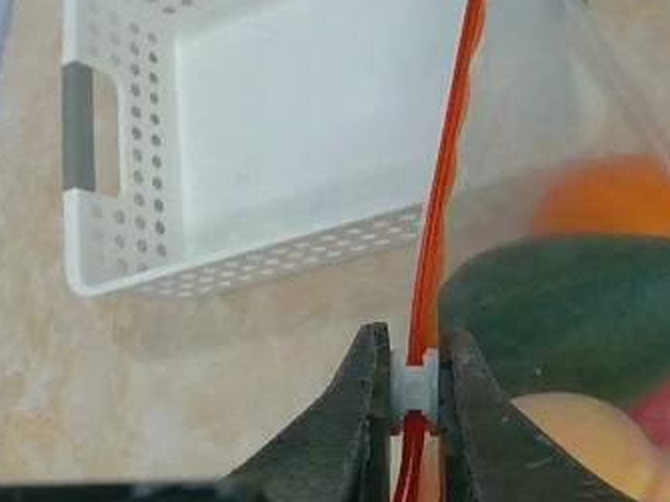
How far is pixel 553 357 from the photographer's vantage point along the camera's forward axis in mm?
168

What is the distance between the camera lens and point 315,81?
48.2 centimetres

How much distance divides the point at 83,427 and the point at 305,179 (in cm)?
22.2

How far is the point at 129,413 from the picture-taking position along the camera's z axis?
509mm

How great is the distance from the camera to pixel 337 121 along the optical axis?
46.7cm

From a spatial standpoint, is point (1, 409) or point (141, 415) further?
point (1, 409)

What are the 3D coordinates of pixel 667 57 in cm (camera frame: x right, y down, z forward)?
(16.5, -9.7, 37.4)

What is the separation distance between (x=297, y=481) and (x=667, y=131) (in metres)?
0.341

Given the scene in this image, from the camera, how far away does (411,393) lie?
0.369 ft

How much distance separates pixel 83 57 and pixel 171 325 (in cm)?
17.0

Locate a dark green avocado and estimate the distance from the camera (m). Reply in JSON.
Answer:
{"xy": [587, 313], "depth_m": 0.172}

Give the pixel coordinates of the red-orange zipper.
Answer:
(467, 71)

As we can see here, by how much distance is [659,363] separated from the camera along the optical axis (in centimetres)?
17.6

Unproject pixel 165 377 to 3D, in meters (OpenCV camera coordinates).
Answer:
(-0.105, 0.079, 0.500)

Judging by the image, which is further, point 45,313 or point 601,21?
point 45,313

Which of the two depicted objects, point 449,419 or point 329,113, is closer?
point 449,419

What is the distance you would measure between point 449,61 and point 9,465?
0.400m

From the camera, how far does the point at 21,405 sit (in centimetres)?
56.1

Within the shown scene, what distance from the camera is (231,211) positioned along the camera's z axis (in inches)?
19.48
